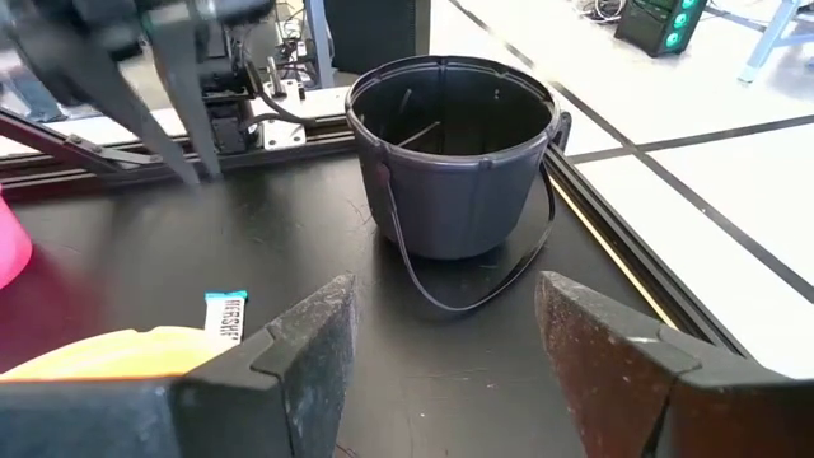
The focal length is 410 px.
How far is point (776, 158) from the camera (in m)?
1.97
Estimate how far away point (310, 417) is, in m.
0.07
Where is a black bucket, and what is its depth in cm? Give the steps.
Pixel: (455, 120)
Opposite edges: (439, 57), (494, 247)
Span in the image = √((494 - 439)² + (247 - 57)²) = 198 px
Physical span ≈ 19.4 cm
Distance from the camera = focal length × physical span / span in the image = 410 × 19.4 / 198 = 40.2 cm
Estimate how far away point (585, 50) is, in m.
2.98
